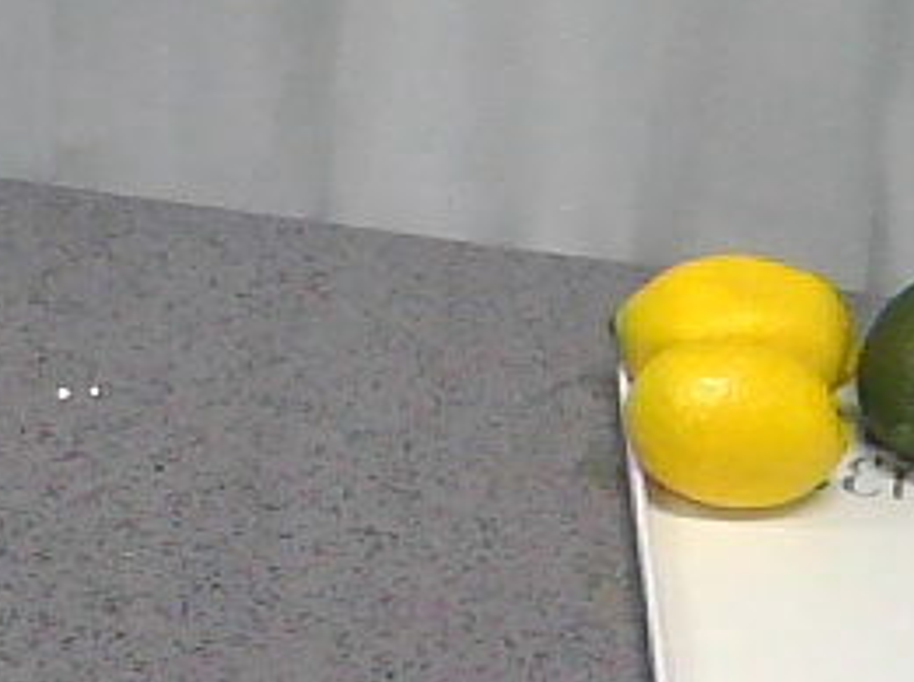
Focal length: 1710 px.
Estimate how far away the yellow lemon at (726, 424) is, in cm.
58.3
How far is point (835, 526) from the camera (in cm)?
61.2
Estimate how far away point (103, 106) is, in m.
0.752
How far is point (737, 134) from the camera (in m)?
0.752
